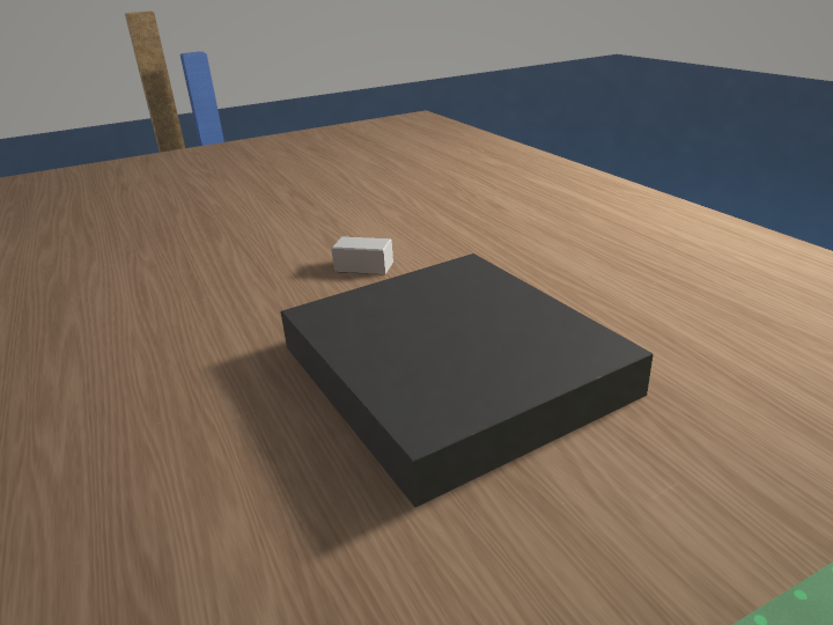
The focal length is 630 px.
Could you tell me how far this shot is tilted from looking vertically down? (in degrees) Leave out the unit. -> 61
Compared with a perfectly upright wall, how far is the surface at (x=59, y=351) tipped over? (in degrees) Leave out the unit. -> 90
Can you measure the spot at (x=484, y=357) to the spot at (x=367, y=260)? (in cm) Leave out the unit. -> 25
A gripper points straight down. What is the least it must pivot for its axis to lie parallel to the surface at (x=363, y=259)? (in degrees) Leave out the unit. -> 0
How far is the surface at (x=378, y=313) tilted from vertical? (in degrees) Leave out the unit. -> 90
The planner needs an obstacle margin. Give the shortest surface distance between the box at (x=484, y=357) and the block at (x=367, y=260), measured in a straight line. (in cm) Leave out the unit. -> 8
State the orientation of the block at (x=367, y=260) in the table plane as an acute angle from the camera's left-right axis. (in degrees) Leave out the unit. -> 13
